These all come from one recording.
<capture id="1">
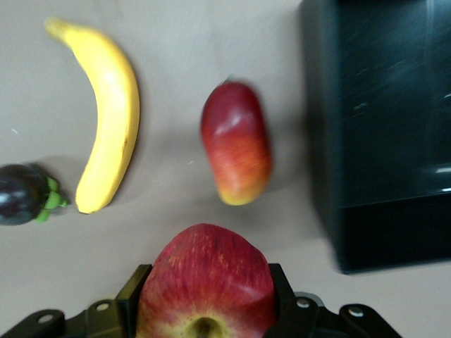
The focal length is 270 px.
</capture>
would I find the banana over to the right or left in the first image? left
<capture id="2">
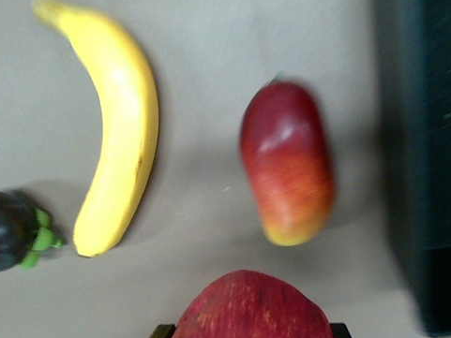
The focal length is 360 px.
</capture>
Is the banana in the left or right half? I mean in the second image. left
